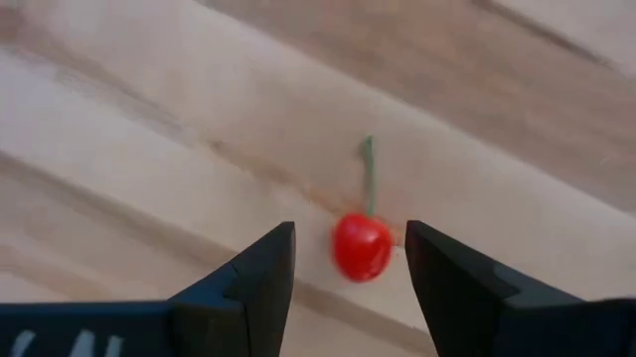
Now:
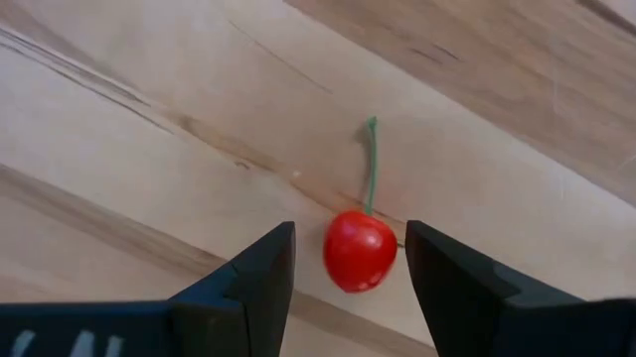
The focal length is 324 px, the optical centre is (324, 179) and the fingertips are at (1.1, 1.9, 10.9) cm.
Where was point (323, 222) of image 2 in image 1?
[329, 223]
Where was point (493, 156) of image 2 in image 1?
[479, 165]
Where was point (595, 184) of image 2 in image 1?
[573, 187]
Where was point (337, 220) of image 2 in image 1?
[341, 222]
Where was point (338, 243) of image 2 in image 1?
[342, 241]
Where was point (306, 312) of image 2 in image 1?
[314, 302]
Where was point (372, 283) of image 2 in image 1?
[373, 273]
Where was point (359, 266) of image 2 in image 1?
[361, 259]
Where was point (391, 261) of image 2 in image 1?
[390, 255]
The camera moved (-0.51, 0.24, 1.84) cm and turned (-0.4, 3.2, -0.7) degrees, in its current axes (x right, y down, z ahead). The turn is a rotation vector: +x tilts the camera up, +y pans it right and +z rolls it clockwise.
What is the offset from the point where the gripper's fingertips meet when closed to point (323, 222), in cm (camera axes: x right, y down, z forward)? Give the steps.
In image 1: (329, 223)
Lens distortion: small
Corrected for the turn = (329, 223) rotated by (0.4, -3.2, 0.7) degrees = (310, 221)
Disparity in x = 310 - 323 = -13 px
Pixels from centre = 310 - 324 = -14 px
Depth = (focal length * move right - pixels from centre * move ahead) / disparity = (324 * (-0.51) - (-14) * 1.84) / (-13) = (-165.24 - (-25.76)) / (-13) = -139.48 / (-13) = 10.7 cm
Right of the camera = (x - centre x) * depth / focal length = (323 - 324) * 10.7 / 324 = 0.0 cm
Down from the camera = (y - centre y) * depth / focal length = (222 - 179) * 10.7 / 324 = 1.4 cm
From the fingertips = (right, down, depth) - fingertips = (0.0, 1.4, 10.7) - (1.1, 1.9, 10.9) = (-1.1, -0.5, -0.2) cm
Is that point where the fingertips would close? yes
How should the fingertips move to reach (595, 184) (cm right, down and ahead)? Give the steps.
In image 1: (573, 187)
Lens distortion: small
Corrected for the turn = (573, 187) rotated by (0.4, -3.2, 0.7) degrees = (545, 187)
Disparity in x = 545 - 595 = -50 px
Pixels from centre = 545 - 324 = 221 px
Depth = (focal length * move right - pixels from centre * move ahead) / disparity = (324 * (-0.51) - 221 * 1.84) / (-50) = (-165.24 - 406.64) / (-50) = -571.88 / (-50) = 11.4 cm
Right of the camera: about 9.7 cm
Down from the camera: about 0.2 cm
From the fingertips = (right, down, depth) - fingertips = (9.7, 0.2, 11.4) - (1.1, 1.9, 10.9) = (8.6, -1.7, 0.5) cm
Is that point where the fingertips would close? no
